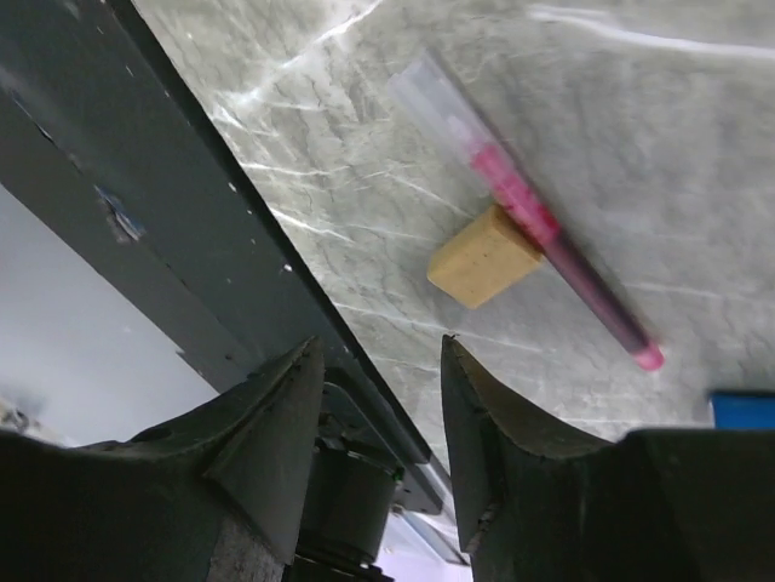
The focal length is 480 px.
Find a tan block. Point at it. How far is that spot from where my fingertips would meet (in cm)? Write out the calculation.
Where the fingertips would meet: pixel (379, 347), depth ≈ 14.9 cm
Tan block: pixel (488, 257), depth ≈ 15.1 cm
Ahead = object depth − fingertip depth = 15.1 − 14.9 = 0.2 cm
Right of the fingertips ≈ 3.4 cm
Down from the fingertips ≈ -2.8 cm
Straight-line distance = √(ahead² + right² + down²) = √(0.2² + 3.4² + (-2.8)²) = 4.4 cm
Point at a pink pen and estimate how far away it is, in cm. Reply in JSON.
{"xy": [431, 100], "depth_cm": 13.0}
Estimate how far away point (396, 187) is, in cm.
15.6
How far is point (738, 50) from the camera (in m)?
0.103
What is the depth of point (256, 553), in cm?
8.3
